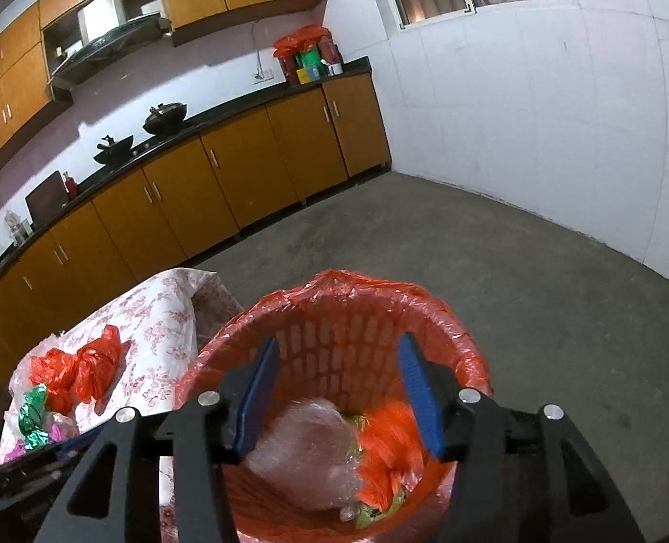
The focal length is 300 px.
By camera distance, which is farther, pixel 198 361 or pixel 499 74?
pixel 499 74

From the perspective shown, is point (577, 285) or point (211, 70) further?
point (211, 70)

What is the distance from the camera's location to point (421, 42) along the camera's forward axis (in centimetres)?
116.8

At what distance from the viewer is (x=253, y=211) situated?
5.753 feet

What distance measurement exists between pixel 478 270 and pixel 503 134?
27.02 inches

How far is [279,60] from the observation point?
70.84 inches

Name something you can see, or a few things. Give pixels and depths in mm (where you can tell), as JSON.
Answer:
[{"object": "clear crumpled plastic bag", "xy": [307, 453]}, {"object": "green wrapper", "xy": [374, 513]}, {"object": "red bag", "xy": [340, 319], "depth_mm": 336}, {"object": "orange bag", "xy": [388, 453]}]

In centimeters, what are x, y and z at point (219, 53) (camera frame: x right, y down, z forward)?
(-86.6, -160.9, 162.9)

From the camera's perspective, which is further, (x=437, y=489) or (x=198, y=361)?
(x=198, y=361)

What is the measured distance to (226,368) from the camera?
29.5 cm

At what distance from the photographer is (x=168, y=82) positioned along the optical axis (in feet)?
5.117

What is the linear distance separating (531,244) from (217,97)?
7.174ft

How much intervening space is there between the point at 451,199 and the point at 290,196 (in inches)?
38.53

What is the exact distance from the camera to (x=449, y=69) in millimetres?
1142

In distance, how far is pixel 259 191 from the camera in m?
1.714

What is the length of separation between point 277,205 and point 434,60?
1272 millimetres

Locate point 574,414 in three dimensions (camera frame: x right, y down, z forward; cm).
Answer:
(58.0, 35.2, 47.6)

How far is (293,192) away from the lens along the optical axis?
1.820 m
